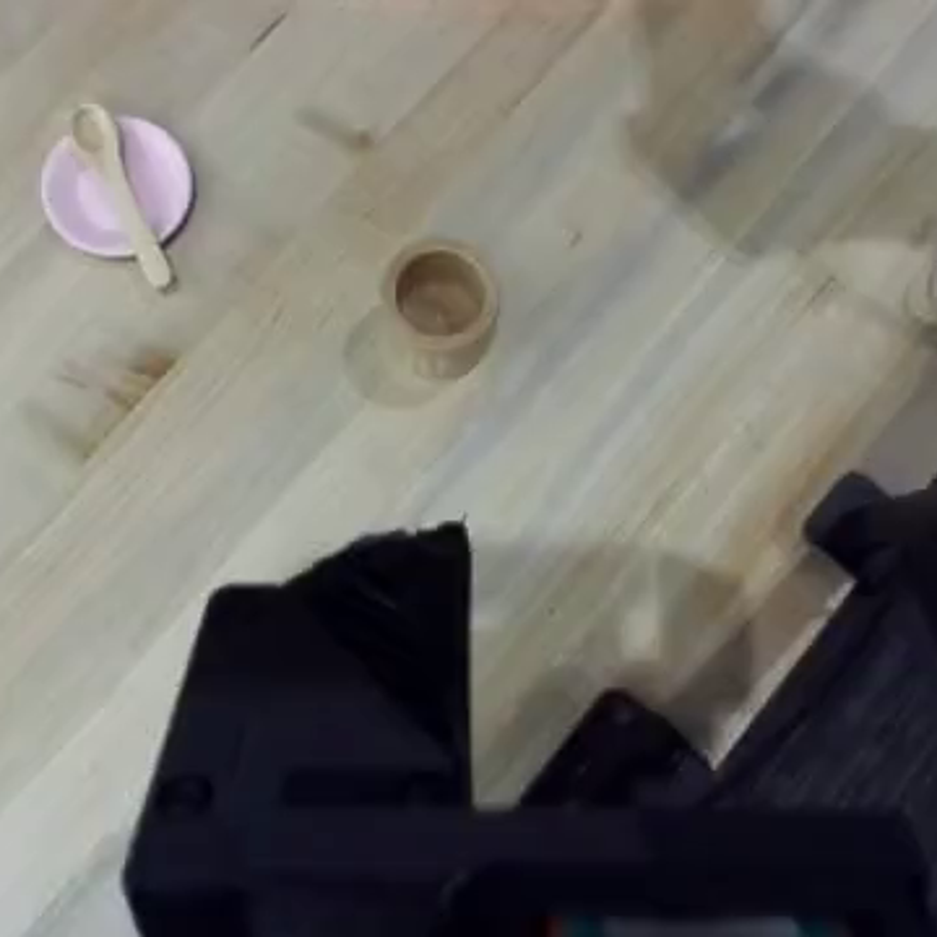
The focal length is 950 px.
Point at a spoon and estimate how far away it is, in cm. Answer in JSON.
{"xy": [95, 128], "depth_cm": 51.1}
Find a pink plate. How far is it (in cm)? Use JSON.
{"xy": [157, 167], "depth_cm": 51.5}
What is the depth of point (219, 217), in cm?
52.0
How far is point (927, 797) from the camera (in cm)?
128.5
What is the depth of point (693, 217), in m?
0.53
